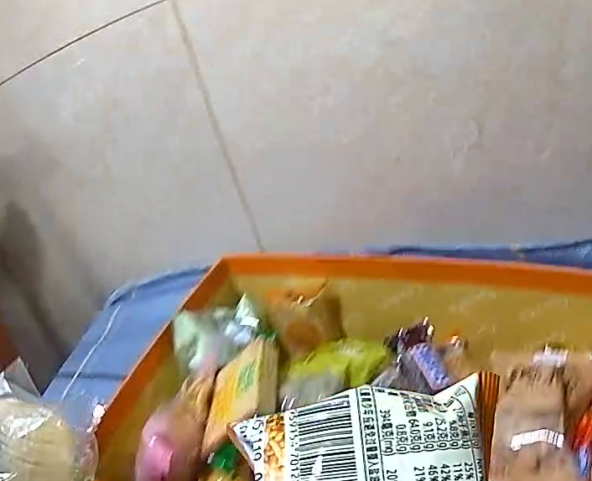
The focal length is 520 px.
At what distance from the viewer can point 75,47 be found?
0.476m

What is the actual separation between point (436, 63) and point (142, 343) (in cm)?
40.2

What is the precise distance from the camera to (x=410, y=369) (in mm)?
282

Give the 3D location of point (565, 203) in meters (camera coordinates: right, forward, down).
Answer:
(0.222, 0.393, -0.040)

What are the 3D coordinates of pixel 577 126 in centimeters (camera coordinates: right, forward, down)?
(21.2, 35.7, -10.1)

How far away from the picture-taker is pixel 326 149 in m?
0.454

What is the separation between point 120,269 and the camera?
64.1 cm

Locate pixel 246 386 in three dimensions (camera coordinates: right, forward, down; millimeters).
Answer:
(-31, 302, 87)

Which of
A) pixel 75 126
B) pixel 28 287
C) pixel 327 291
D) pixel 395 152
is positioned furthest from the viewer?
pixel 28 287

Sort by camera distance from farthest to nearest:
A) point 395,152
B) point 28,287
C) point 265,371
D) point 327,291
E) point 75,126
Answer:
point 28,287 → point 75,126 → point 395,152 → point 327,291 → point 265,371

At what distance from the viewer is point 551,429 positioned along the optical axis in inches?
7.73

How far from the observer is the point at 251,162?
48.9 cm

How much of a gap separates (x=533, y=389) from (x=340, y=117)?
29.0cm

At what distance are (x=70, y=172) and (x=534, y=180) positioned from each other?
0.499 metres

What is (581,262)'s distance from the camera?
0.390m

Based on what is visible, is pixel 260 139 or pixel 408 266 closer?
pixel 408 266

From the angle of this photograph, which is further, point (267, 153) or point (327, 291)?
point (267, 153)

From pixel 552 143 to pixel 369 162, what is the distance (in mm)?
155

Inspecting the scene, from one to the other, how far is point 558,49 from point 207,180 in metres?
0.343

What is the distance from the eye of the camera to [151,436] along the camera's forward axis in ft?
0.915

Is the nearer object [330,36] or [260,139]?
[330,36]

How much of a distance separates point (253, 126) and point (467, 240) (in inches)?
8.62

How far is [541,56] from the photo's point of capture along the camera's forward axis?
0.342 m
